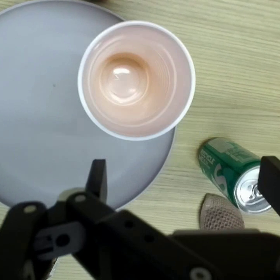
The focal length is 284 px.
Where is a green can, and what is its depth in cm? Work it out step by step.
Position in the image: (224, 167)
Endpoints: (220, 191), (257, 155)
Apparent span = sqrt((257 - 220)**2 + (191 - 155)**2) = 52 px
Real span ~ 5.4 cm
Distance = focal length * real span / apparent span = 284 * 5.4 / 52 = 29.5 cm
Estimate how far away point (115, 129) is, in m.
0.250
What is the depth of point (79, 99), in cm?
33.7
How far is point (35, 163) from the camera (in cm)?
35.3
